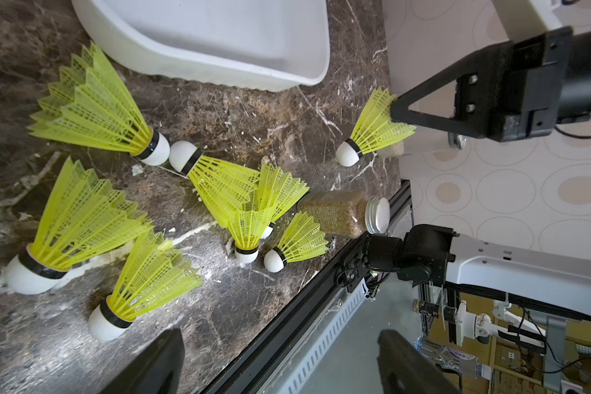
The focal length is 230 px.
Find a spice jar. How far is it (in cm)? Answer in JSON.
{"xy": [348, 214], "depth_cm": 28.7}
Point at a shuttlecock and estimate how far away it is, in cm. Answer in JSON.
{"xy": [89, 115], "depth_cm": 13.7}
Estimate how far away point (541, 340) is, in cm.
60.6
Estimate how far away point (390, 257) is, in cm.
43.6
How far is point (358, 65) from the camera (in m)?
0.464
